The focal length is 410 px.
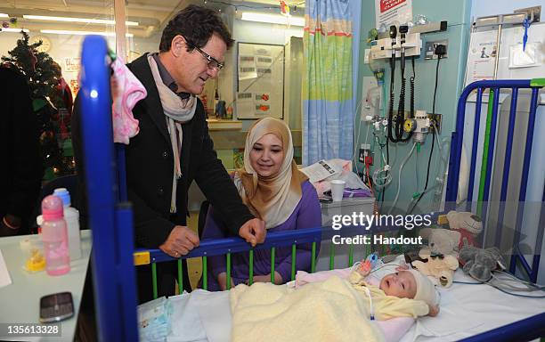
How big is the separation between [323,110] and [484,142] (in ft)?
4.61

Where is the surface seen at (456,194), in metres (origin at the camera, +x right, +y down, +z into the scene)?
(1.04, 0.13, 2.31)

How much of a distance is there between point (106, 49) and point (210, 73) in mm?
873

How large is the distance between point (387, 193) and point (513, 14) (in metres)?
1.52

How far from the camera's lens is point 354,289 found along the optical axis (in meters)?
1.59

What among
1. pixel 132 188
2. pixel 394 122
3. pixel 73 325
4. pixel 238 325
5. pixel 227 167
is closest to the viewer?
pixel 73 325

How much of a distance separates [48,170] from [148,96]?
2068 millimetres

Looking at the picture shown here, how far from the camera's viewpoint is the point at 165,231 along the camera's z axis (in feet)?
5.09

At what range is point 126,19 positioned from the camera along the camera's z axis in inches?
144

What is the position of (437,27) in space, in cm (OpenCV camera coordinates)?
(103, -90, 256)

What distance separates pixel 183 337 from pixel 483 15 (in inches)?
92.1

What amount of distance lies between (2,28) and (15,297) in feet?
9.60

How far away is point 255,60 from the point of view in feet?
13.0

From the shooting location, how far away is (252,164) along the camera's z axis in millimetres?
2279

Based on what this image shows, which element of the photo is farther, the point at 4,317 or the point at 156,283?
the point at 156,283

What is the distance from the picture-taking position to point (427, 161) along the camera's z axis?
2801 mm

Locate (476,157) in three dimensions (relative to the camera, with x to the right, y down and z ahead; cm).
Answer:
(118, -8, 237)

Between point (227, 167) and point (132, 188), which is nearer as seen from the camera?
point (132, 188)

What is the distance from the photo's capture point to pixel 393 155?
3.12m

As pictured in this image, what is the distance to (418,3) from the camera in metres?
2.78

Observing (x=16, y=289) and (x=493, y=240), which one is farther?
(x=493, y=240)

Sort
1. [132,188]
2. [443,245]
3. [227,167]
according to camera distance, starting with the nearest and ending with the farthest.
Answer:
[132,188]
[443,245]
[227,167]

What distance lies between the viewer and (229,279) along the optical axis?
1819 mm
